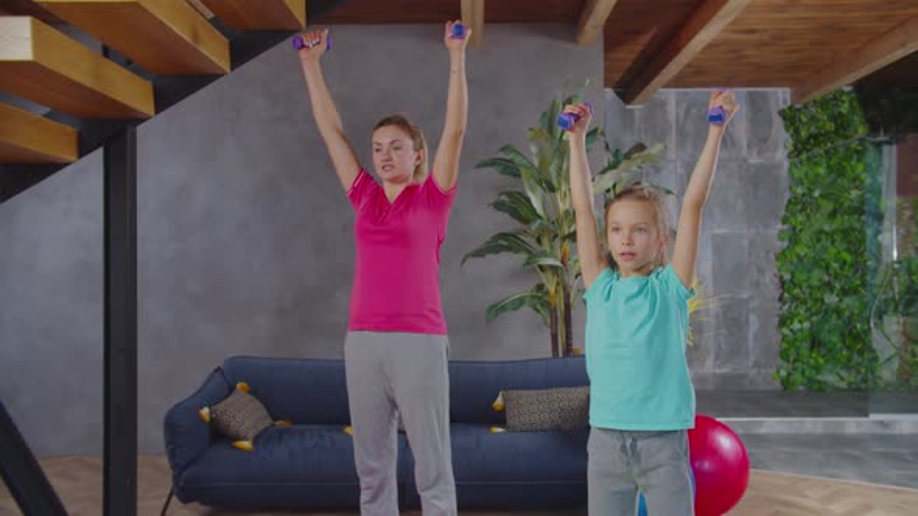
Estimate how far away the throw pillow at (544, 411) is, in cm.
374.2
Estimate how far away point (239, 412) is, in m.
3.674
